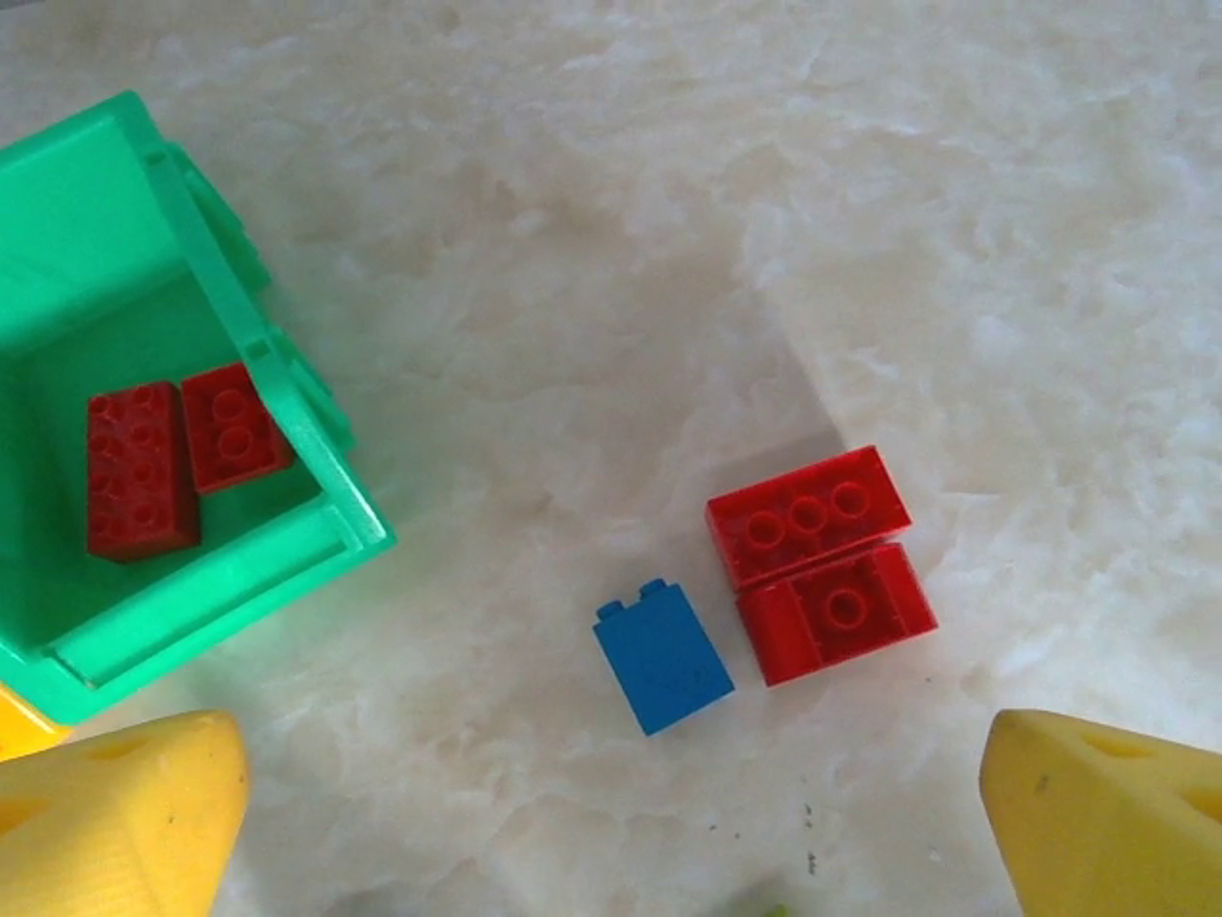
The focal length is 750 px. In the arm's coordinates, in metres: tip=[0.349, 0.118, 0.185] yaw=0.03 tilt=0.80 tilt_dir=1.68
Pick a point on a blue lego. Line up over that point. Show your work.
Blue lego: pixel (655, 644)
Spot straight below the gripper: (653, 744)
Gap right in the picture: about 0.002 m
Gap up in the picture: about 0.030 m
Picture right, in the arm's axes = (cos(yaw), sin(yaw)) = (cos(0.03), sin(0.03)) = (1.000, 0.030)
Picture up, in the arm's axes = (-sin(yaw), cos(yaw)) = (-0.030, 1.000)
Move = gap right * picture right + gap up * picture up = 0.002 * (1.000, 0.030) + 0.030 * (-0.030, 1.000) = (0.001, 0.030) m
New position = tip + move = (0.349, 0.118) + (0.001, 0.030) = (0.350, 0.148) m
Distance to move = sqrt(0.001^2 + 0.030^2) = 0.030 m
Lined up to begin with (within 0.02 m)? 0.030 >= 0.02, so no
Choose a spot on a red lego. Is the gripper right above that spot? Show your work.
Red lego: pixel (142, 505)
Spot straight below the gripper: (653, 744)
Gap right in the picture: about -0.183 m
Gap up in the picture: about 0.083 m
Picture right, in the arm's axes = (cos(yaw), sin(yaw)) = (cos(0.03), sin(0.03)) = (1.000, 0.030)
Picture up, in the arm's axes = (-sin(yaw), cos(yaw)) = (-0.030, 1.000)
Move = gap right * picture right + gap up * picture up = -0.183 * (1.000, 0.030) + 0.083 * (-0.030, 1.000) = (-0.185, 0.078) m
New position = tip + move = (0.349, 0.118) + (-0.185, 0.078) = (0.164, 0.196) m
Distance to move = sqrt((-0.185)^2 + 0.078^2) = 0.201 m
Lined up (within 0.02 m)? 0.201 >= 0.02, so no
